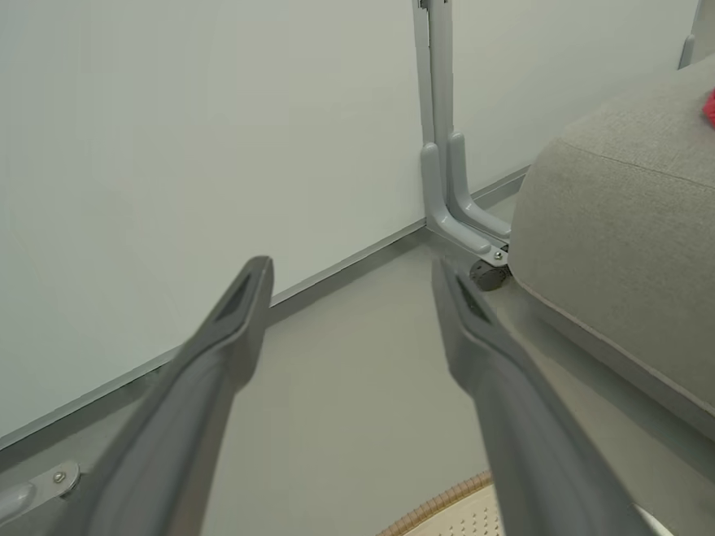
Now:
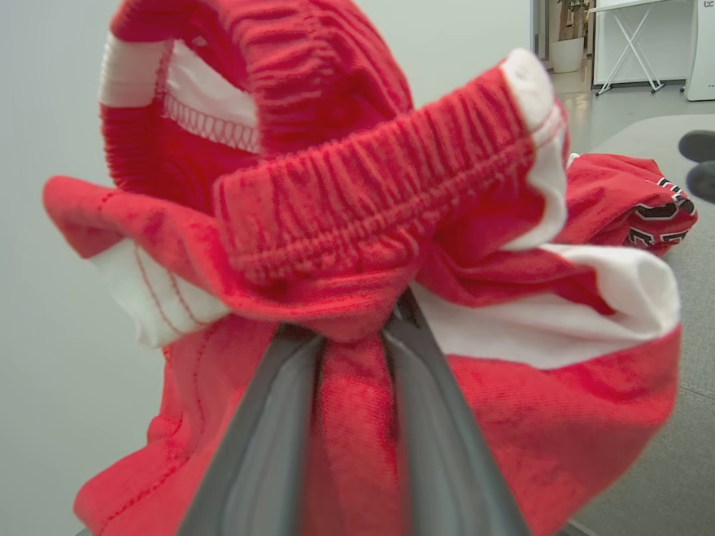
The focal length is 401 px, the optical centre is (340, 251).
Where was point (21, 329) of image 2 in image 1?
[158, 138]
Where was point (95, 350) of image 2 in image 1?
[220, 173]
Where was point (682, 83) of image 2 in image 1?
out of view
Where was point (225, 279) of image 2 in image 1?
out of view
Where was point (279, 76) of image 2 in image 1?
out of view
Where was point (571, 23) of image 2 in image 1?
out of view
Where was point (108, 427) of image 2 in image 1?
[227, 249]
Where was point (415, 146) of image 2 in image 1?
out of view
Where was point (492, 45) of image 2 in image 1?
out of view
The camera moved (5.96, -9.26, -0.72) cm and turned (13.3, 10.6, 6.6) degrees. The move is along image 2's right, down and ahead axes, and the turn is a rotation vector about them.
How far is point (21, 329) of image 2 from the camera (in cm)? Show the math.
Same point in image 1: (158, 138)
Lens distortion: too large to triangulate
Estimated depth ~ 47.9 cm
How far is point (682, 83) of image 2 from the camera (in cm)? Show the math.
Same point in image 1: out of view, so can't triangulate
Estimated depth ~ 296.0 cm
